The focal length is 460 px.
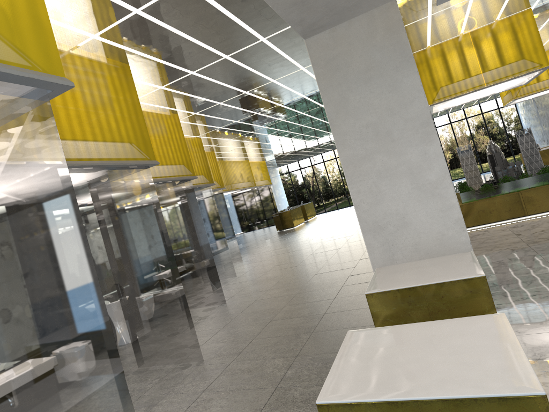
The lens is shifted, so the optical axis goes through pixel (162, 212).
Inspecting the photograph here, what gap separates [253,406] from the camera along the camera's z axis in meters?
6.13

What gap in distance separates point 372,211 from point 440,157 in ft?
4.62

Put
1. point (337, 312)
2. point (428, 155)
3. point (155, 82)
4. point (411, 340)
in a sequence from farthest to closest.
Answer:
point (155, 82), point (337, 312), point (428, 155), point (411, 340)

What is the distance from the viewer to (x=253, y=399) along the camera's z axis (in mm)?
6334

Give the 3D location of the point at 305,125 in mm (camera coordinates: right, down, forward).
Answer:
(7394, -4537, 23680)

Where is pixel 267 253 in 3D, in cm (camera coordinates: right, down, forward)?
(548, 214, 2417)

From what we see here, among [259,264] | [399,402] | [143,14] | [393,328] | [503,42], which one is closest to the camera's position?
[399,402]

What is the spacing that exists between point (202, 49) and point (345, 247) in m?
12.3

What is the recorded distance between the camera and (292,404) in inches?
231

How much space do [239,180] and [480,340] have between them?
27.5m

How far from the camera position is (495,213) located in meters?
14.2

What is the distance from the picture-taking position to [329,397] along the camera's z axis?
3.18 m

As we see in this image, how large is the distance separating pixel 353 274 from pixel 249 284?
405cm

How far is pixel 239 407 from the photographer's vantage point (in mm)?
6200

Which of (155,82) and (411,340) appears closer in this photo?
(411,340)

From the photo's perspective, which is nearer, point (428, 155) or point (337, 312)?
point (428, 155)

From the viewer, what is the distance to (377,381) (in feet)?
10.6

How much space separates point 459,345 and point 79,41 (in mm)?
6542

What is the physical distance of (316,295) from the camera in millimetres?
11537

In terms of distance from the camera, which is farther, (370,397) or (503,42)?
(503,42)

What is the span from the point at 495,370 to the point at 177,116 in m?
11.8

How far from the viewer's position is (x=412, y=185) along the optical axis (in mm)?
8074

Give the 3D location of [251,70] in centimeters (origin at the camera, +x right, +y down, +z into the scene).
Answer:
(225, -362, 1163)
